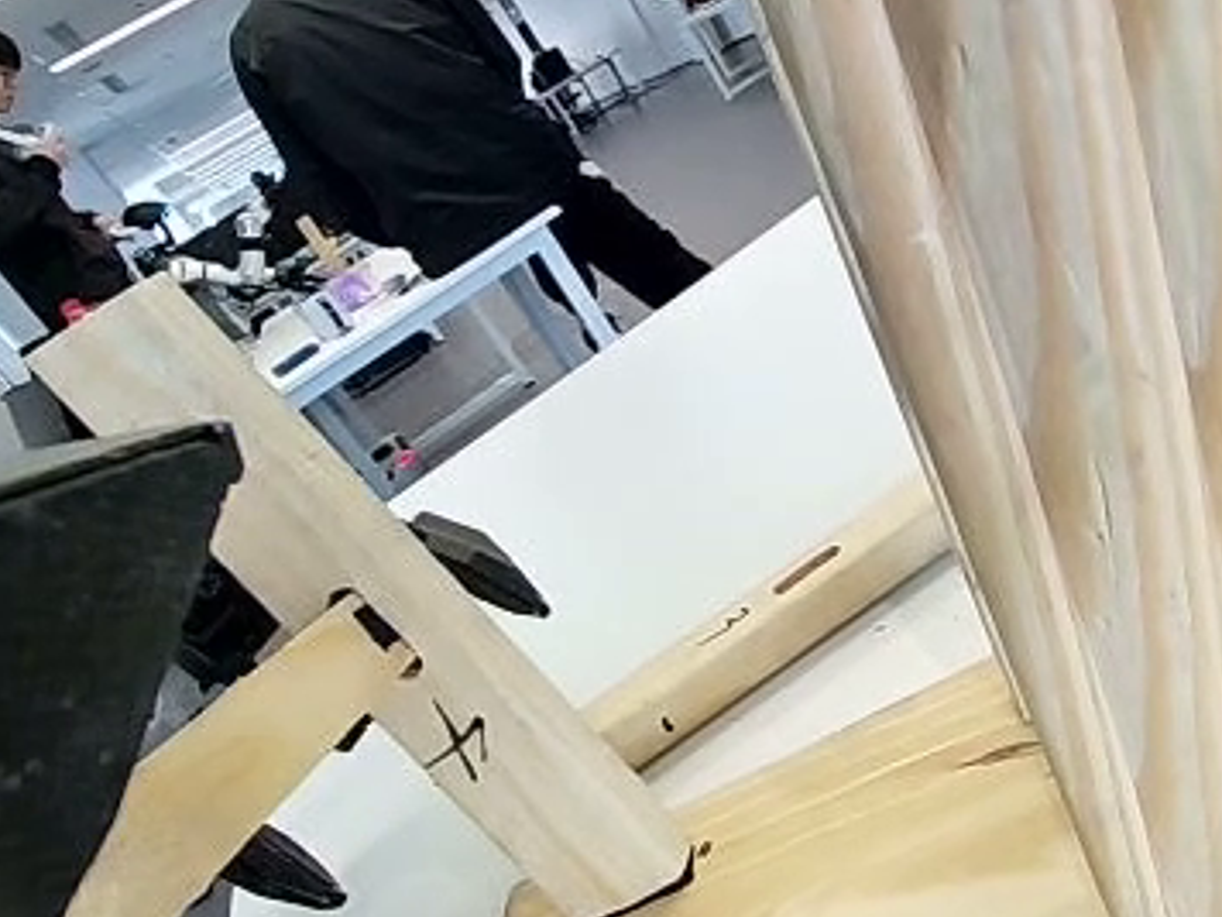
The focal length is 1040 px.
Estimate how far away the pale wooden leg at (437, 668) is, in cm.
28.5
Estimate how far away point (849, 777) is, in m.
0.317
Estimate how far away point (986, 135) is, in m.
0.112
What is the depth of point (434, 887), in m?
0.394
